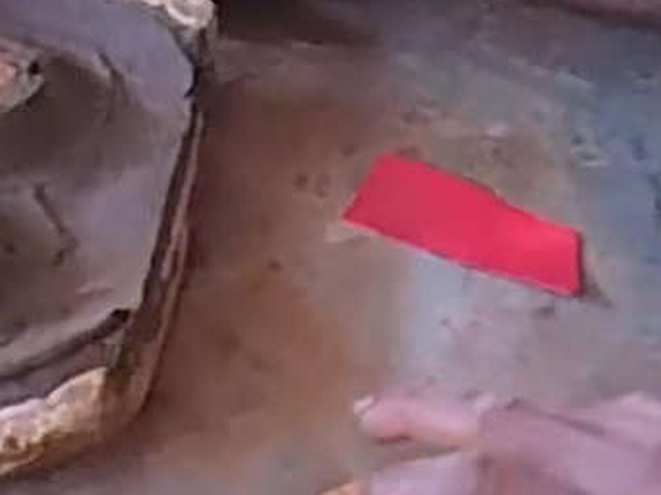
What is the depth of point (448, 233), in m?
0.610
